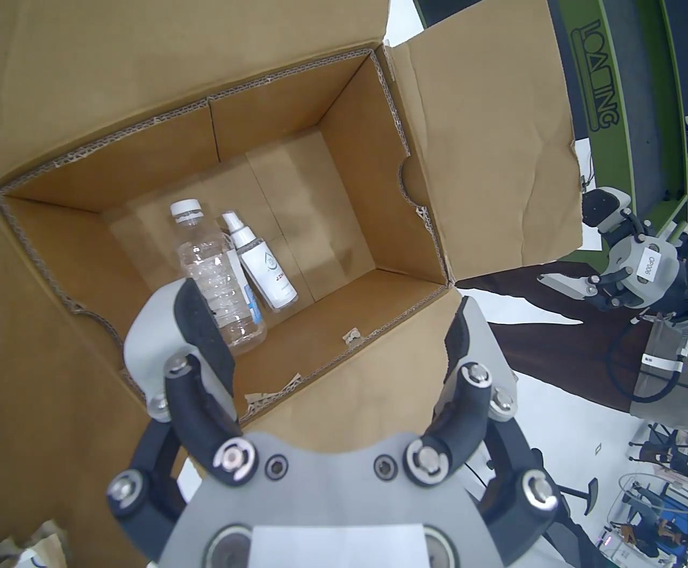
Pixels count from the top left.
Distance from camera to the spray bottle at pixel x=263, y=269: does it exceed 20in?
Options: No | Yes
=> No
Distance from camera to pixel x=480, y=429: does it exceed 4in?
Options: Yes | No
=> No
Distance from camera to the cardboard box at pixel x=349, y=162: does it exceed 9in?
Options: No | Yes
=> Yes
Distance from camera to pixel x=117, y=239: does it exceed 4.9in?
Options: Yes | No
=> Yes
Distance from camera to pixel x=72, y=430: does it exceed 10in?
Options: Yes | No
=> No
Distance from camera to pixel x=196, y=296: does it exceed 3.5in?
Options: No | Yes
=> Yes
